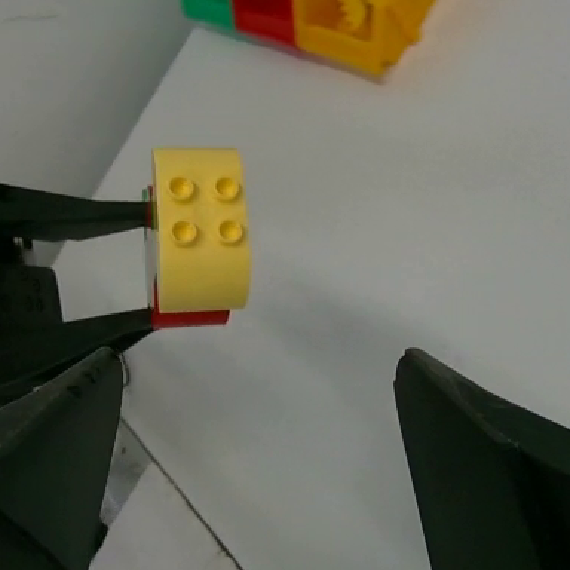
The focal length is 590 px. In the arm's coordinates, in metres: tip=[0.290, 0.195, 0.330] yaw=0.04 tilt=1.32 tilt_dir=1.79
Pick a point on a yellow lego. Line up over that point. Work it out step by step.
Yellow lego: pixel (204, 260)
Spot straight below the gripper: (543, 468)
Offset right in the picture ≈ -0.036 m
Offset up in the picture ≈ 0.046 m
Picture right, in the arm's axes = (cos(yaw), sin(yaw)) = (cos(0.04), sin(0.04)) = (0.999, 0.040)
Picture up, in the arm's axes = (-sin(yaw), cos(yaw)) = (-0.040, 0.999)
Move = offset right × picture right + offset up × picture up = -0.036 × (0.999, 0.040) + 0.046 × (-0.040, 0.999) = (-0.038, 0.045) m
New position = tip + move = (0.290, 0.195) + (-0.038, 0.045) = (0.252, 0.240) m
Distance to move = √((-0.038)² + 0.045²) = 0.059 m
Already lined up (within 0.02 m)? 0.059 ≥ 0.02, so no
